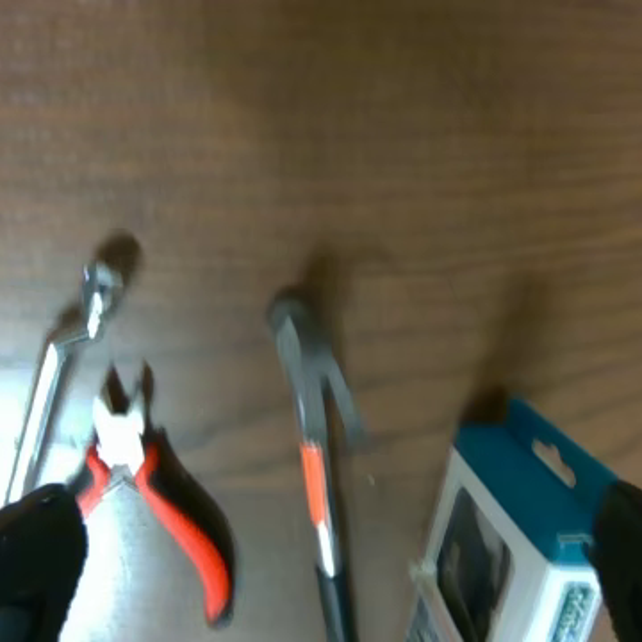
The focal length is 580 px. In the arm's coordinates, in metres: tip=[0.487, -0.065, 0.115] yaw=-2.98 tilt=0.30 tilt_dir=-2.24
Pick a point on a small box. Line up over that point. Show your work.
Small box: at (503, 576)
Going straight down, the gripper lands at: (252, 341)
Gap right in the picture: about 0.073 m
Gap up in the picture: about -0.066 m
Picture right, in the arm's axes = (cos(yaw), sin(yaw)) = (cos(-2.98), sin(-2.98)) = (-0.987, -0.161)
Picture up, in the arm's axes = (-sin(yaw), cos(yaw)) = (0.161, -0.987)
Move = gap right * picture right + gap up * picture up = 0.073 * (-0.987, -0.161) + (-0.066) * (0.161, -0.987) = (-0.083, 0.053) m
New position = tip + move = (0.487, -0.065) + (-0.083, 0.053) = (0.404, -0.012) m
Distance to move = sqrt((-0.083)^2 + 0.053^2) = 0.098 m
Lined up to begin with (within 0.02 m)? 0.098 >= 0.02, so no
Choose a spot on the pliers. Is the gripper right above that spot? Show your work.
Pliers: at (131, 455)
Going straight down, the gripper lands at: (252, 341)
Gap right in the picture: about -0.044 m
Gap up in the picture: about -0.037 m
Picture right, in the arm's axes = (cos(yaw), sin(yaw)) = (cos(-2.98), sin(-2.98)) = (-0.987, -0.161)
Picture up, in the arm's axes = (-sin(yaw), cos(yaw)) = (0.161, -0.987)
Move = gap right * picture right + gap up * picture up = -0.044 * (-0.987, -0.161) + (-0.037) * (0.161, -0.987) = (0.037, 0.044) m
New position = tip + move = (0.487, -0.065) + (0.037, 0.044) = (0.524, -0.021) m
Distance to move = sqrt(0.037^2 + 0.044^2) = 0.057 m
Lined up (within 0.02 m)? 0.057 >= 0.02, so no
